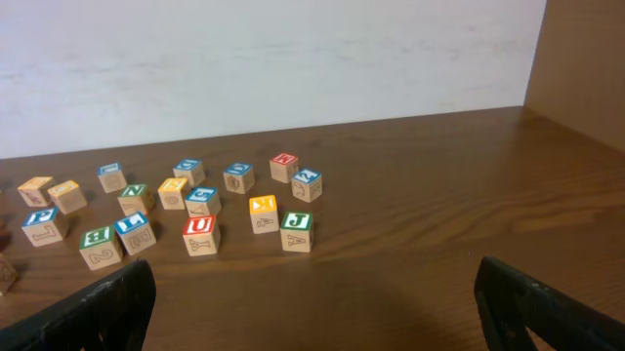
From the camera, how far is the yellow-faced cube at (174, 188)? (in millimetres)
398
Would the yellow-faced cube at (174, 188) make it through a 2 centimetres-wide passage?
No.
